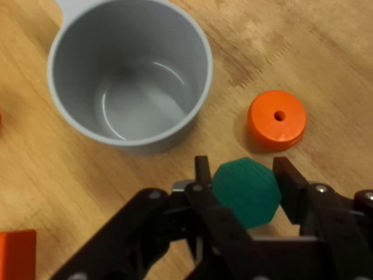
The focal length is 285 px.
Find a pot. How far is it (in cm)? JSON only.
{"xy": [133, 28], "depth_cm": 17.3}
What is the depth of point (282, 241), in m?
0.096
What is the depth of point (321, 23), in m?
0.223
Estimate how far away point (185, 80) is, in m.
0.201
